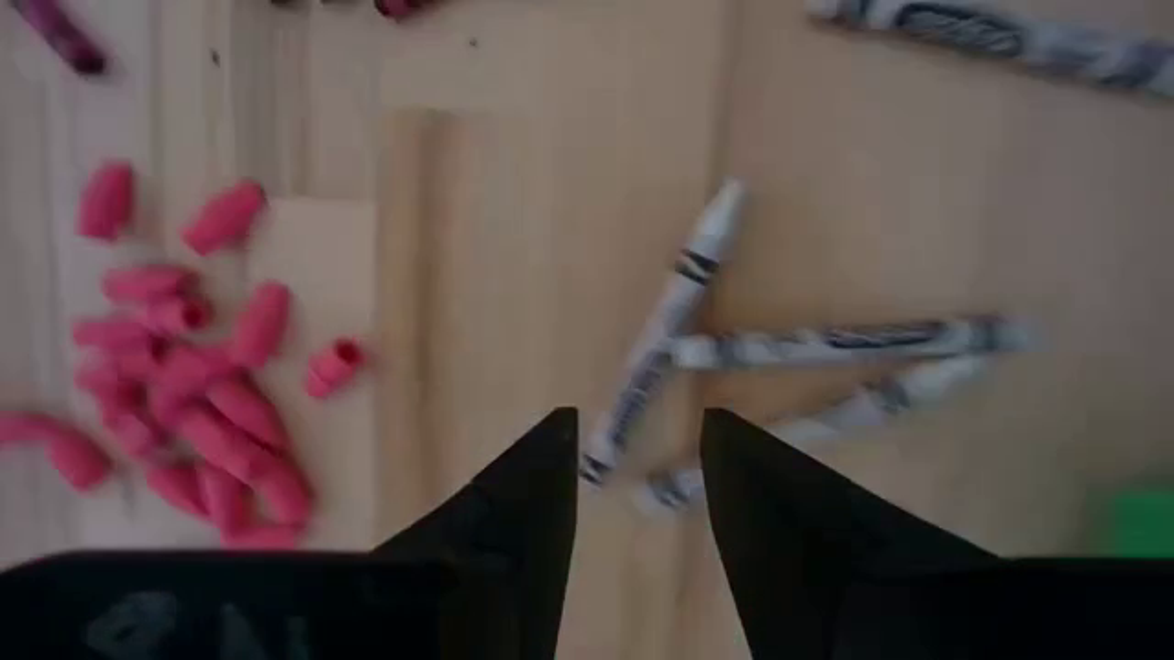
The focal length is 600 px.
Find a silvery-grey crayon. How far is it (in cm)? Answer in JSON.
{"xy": [963, 336], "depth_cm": 14.1}
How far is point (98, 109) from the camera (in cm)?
18.0
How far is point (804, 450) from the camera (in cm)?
15.7
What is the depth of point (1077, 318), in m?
0.14
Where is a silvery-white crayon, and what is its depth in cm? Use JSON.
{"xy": [650, 360], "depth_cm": 15.8}
